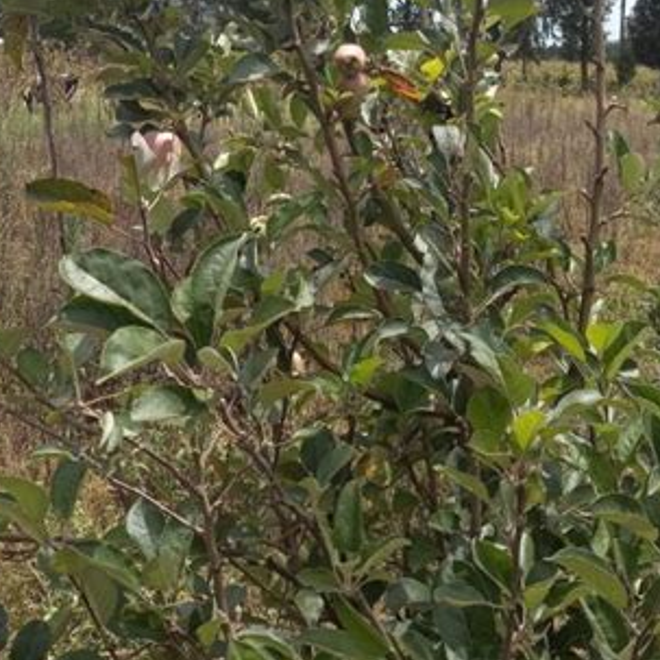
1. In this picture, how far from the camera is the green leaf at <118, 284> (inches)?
34.6 inches
